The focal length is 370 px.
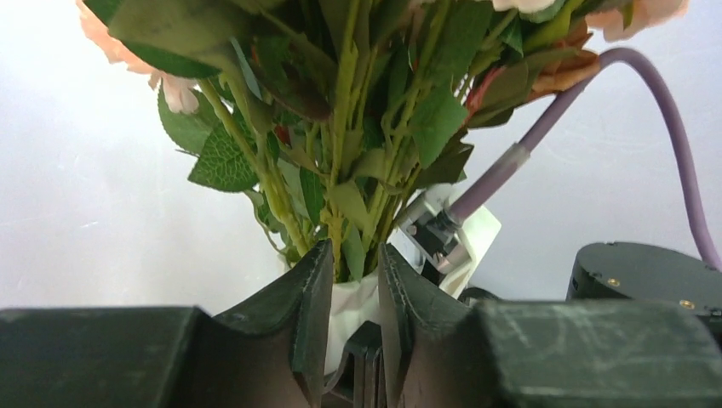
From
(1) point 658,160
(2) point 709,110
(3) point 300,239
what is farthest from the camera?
(1) point 658,160

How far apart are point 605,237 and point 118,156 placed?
591 mm

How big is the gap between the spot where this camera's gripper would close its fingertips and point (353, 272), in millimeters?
59

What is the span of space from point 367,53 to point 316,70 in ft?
0.050

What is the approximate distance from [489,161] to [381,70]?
1.634 feet

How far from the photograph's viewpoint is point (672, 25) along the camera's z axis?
1.265 ft

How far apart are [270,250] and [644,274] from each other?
1.471ft

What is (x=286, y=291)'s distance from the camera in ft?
0.304

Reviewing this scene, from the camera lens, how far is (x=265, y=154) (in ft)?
0.455

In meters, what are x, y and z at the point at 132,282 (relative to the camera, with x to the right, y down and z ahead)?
(-0.260, 0.089, 0.415)

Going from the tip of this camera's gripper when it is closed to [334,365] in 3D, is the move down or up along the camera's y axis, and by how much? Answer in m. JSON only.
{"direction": "down", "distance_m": 0.080}

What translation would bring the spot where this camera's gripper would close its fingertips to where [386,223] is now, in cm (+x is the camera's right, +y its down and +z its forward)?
(1.6, -0.9, 3.5)

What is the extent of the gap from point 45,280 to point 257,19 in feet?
1.372

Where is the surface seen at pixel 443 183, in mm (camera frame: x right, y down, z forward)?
(41, -11, 181)

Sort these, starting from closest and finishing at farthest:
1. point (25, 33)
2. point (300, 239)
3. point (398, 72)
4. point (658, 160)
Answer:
point (398, 72) < point (300, 239) < point (25, 33) < point (658, 160)

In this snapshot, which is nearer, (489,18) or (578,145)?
(489,18)

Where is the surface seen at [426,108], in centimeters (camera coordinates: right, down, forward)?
(2.3, -3.3, 12.6)

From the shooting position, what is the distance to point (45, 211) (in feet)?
1.152

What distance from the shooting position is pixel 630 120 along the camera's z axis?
431mm

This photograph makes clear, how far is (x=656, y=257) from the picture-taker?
0.158m

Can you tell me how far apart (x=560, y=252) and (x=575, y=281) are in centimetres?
42.2

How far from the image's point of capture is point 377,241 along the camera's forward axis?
0.192 meters

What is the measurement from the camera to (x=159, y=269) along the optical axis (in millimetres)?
431

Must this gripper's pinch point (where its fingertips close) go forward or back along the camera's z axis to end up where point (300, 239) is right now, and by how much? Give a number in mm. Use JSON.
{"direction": "forward", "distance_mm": 29}

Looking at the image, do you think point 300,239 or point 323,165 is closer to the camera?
point 323,165

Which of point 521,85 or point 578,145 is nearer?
point 521,85

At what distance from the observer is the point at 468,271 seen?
7.11 inches
